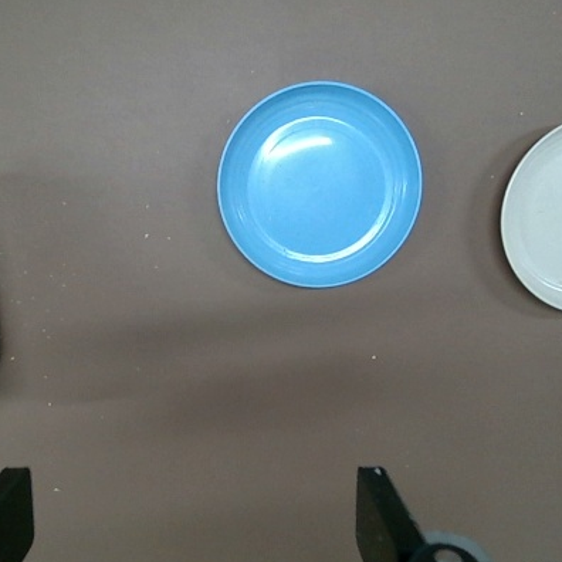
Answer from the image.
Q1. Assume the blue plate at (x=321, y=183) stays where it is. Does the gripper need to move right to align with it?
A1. yes

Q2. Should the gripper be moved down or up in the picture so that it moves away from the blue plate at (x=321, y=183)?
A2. down

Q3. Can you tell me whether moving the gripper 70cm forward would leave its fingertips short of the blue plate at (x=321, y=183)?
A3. no

